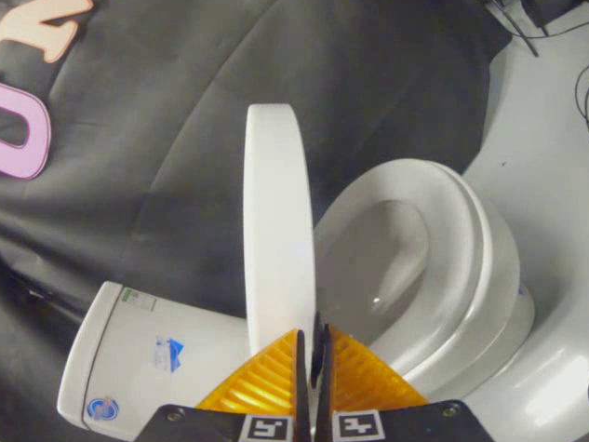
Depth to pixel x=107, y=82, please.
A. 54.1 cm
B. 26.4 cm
A
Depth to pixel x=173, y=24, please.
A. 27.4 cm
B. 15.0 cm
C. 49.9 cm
C
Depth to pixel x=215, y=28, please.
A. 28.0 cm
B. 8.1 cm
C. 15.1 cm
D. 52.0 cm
D
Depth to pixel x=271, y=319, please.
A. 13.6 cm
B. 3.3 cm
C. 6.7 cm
A
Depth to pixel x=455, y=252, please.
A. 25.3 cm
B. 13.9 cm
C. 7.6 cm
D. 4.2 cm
A
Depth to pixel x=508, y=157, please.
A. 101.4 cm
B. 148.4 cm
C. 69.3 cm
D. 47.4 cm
C
